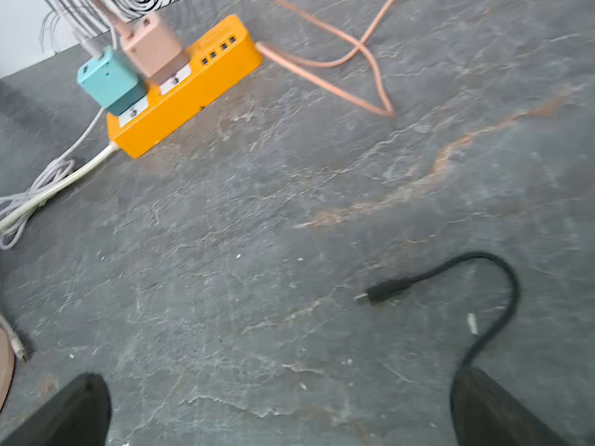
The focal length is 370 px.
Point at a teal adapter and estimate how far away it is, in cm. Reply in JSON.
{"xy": [109, 79], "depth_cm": 32.8}
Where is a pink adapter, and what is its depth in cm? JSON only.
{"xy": [152, 45], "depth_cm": 31.9}
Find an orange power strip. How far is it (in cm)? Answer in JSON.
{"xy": [188, 90], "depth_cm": 33.7}
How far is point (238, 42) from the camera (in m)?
0.33
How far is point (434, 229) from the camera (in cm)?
20.3
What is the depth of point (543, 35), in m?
0.23
